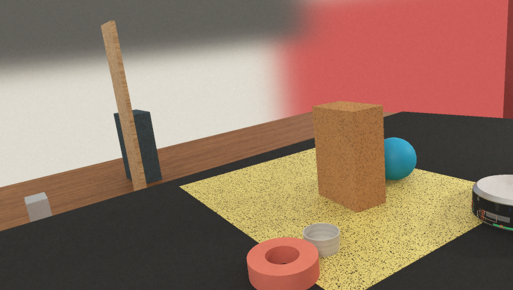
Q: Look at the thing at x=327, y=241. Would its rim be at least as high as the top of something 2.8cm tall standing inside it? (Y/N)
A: N.
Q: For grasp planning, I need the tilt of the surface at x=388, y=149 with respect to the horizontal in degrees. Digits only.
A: 48
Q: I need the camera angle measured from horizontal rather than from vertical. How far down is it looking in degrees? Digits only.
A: 14
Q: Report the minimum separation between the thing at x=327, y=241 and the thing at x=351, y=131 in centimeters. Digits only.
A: 7.1
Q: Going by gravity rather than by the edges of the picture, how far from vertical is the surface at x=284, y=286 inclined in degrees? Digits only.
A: 0
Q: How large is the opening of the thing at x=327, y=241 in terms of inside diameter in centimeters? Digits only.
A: 3.5
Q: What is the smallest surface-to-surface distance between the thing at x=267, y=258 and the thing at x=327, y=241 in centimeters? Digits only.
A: 0.5
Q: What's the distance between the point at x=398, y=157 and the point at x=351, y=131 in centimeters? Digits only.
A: 12.1
